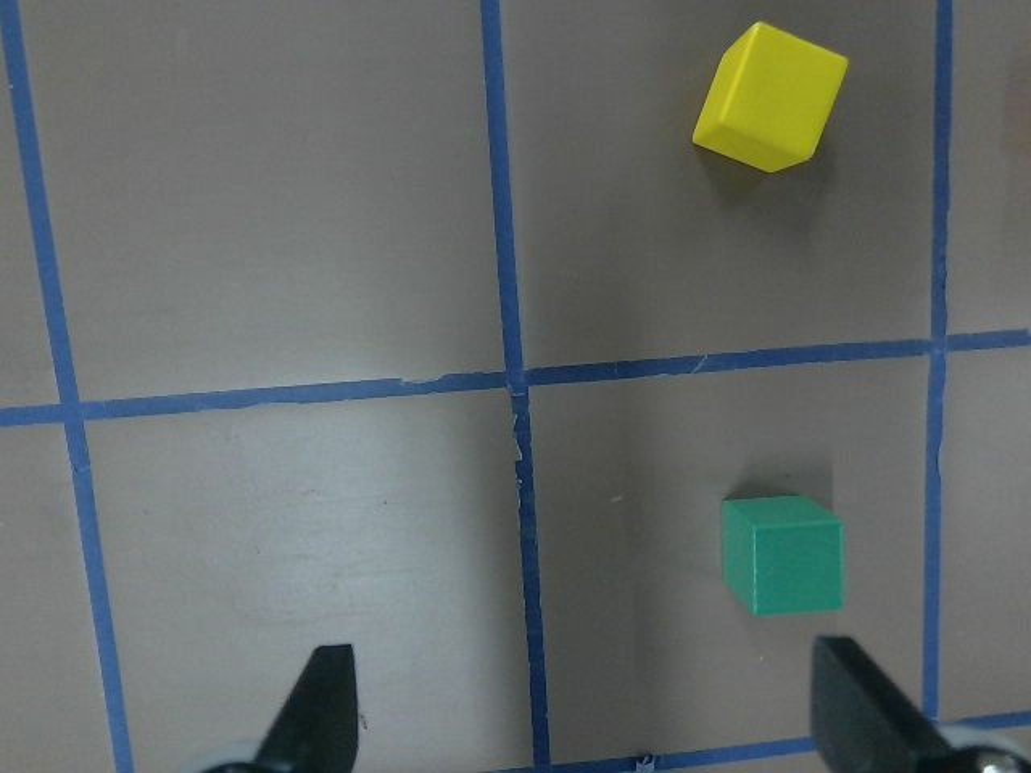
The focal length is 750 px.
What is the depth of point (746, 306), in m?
0.41
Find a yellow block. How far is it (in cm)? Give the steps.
Pixel: (775, 87)
Edges: (715, 77), (825, 120)
Apparent size = sqrt((825 - 715)**2 + (120 - 77)**2) = 118 px
Physical size ~ 5.8 cm
Depth = focal length * physical size / apparent size = 750 * 5.8 / 118 = 36.9 cm
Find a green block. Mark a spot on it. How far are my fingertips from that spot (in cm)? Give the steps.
Where the fingertips would meet: pixel (577, 657), depth ~ 16.0 cm
Green block: pixel (782, 540), depth ~ 38.1 cm
Forward = object depth - fingertip depth = 38.1 - 16.0 = 22.1 cm
Right of the fingertips ~ 12.1 cm
Down from the fingertips ~ 1.9 cm
Total distance = sqrt(forward**2 + right**2 + down**2) = sqrt(22.1**2 + 12.1**2 + 1.9**2) = 25.3 cm
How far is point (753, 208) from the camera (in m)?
0.41
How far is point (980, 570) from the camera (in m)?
0.45
